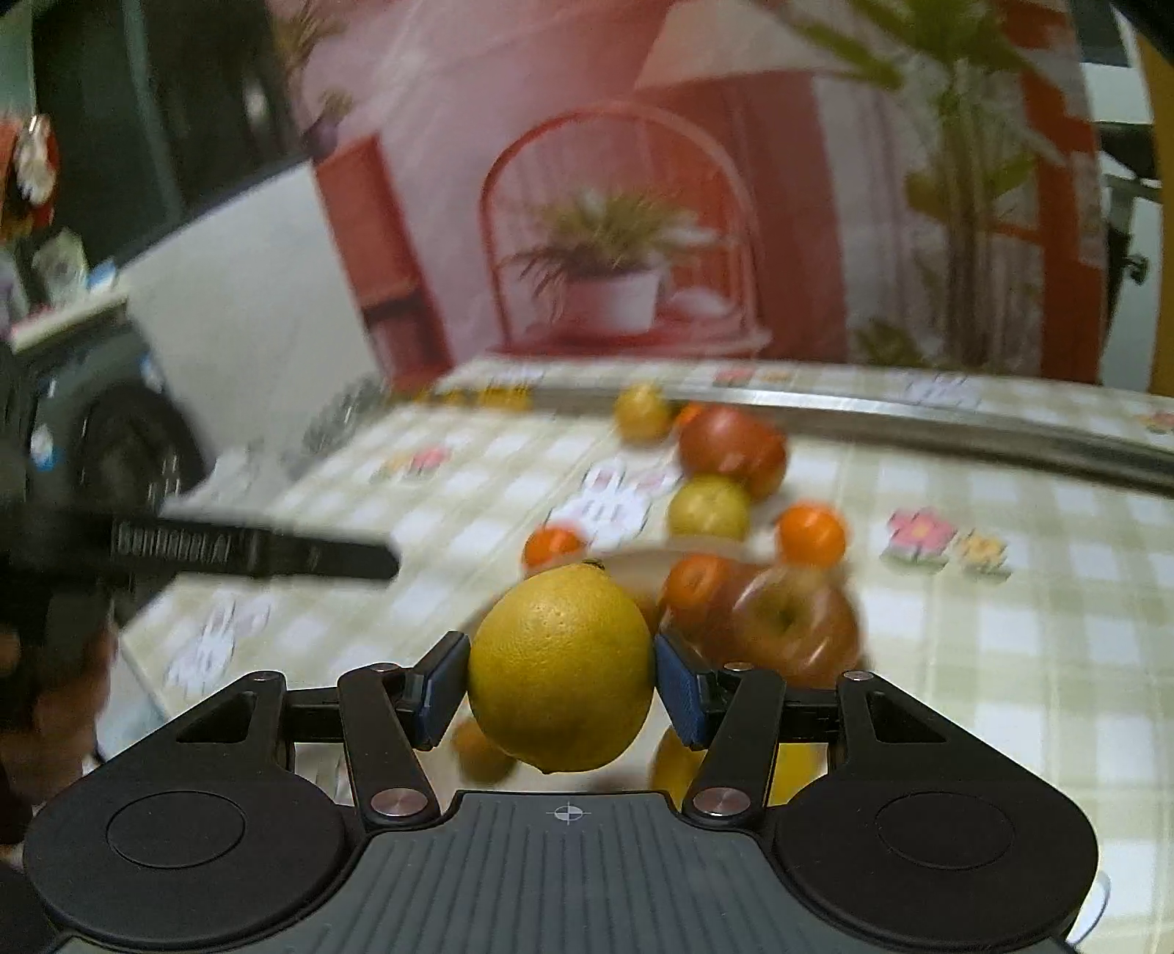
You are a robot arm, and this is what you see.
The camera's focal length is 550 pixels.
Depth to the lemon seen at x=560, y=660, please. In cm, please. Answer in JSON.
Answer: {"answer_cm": 12.0}
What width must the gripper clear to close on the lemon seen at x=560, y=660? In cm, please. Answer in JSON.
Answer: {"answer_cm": 4.5}
